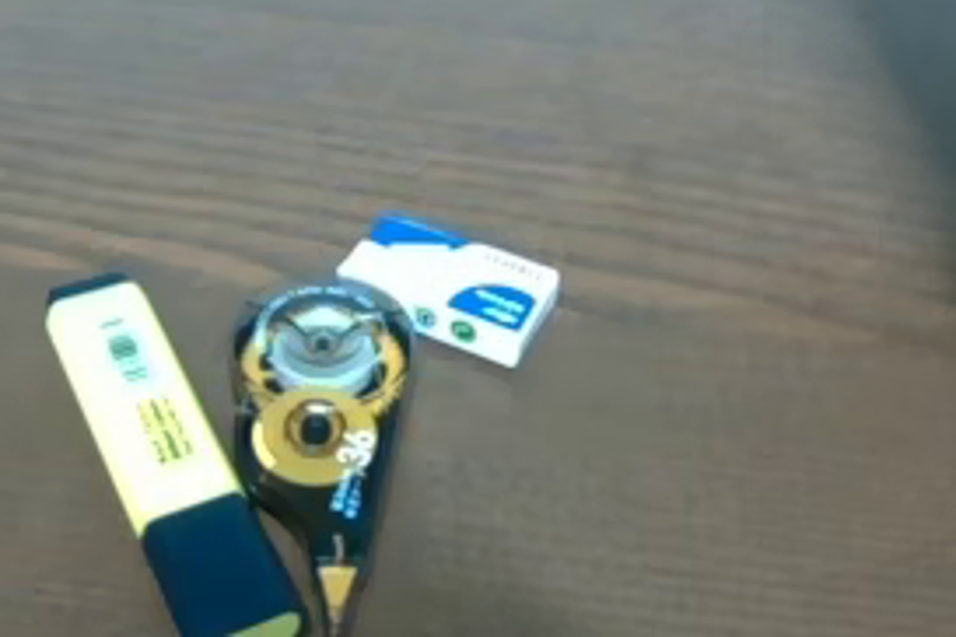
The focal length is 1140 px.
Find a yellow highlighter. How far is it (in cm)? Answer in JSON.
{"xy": [229, 589], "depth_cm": 23.6}
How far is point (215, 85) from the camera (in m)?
0.379
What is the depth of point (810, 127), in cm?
38.9
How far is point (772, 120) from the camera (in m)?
0.389
